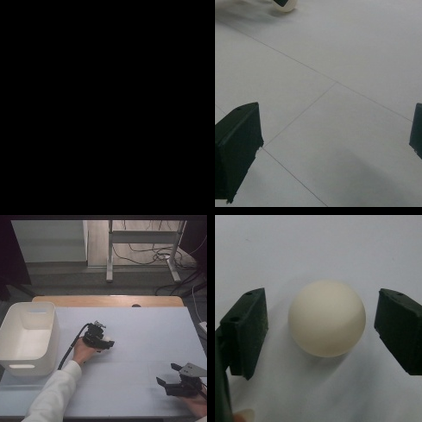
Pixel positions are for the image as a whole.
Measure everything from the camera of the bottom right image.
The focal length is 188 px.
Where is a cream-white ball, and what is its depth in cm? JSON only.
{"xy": [326, 318], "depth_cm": 8.4}
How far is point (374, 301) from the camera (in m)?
0.132
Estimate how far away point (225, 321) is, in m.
0.067
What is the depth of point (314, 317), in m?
0.085
